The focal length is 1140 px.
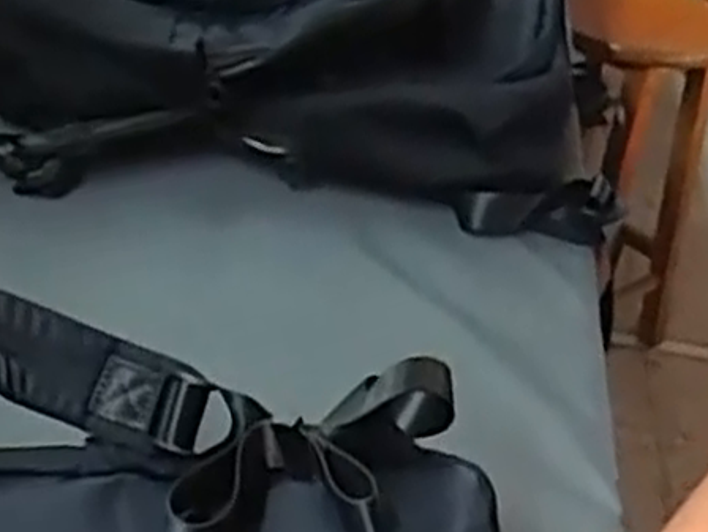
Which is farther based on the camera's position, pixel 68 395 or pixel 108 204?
pixel 108 204

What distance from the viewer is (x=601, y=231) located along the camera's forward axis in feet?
2.554

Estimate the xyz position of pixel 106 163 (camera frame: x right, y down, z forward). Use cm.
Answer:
(-17.3, -7.2, 78.4)

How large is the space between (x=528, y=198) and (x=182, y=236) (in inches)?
9.27

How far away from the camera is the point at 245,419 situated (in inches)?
18.39

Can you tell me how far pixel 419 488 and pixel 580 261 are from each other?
35.2 cm

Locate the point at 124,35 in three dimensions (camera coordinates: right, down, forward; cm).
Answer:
(-15.5, -15.5, 75.0)

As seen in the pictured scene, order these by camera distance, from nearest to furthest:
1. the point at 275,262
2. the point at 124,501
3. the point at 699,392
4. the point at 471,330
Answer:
the point at 124,501
the point at 471,330
the point at 275,262
the point at 699,392

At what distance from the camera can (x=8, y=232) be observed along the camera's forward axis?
738 mm

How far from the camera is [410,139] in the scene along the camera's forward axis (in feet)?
2.491

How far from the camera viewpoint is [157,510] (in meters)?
0.473

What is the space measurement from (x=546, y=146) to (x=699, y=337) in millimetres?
1444

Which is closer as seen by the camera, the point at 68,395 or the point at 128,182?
the point at 68,395

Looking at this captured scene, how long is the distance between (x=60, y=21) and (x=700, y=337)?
1.616 metres

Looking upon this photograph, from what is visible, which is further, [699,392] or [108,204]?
[699,392]

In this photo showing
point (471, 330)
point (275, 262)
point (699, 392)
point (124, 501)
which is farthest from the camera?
point (699, 392)

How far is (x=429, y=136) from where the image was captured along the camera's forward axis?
2.481ft

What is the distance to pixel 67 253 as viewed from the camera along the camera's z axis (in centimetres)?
74.3

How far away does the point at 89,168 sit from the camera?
0.778 meters

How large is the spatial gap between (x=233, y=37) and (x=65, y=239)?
17.8cm

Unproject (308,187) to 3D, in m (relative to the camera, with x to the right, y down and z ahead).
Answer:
(-0.032, -0.056, 0.804)

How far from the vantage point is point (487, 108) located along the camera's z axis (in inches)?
29.36

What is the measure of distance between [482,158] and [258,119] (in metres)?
0.158
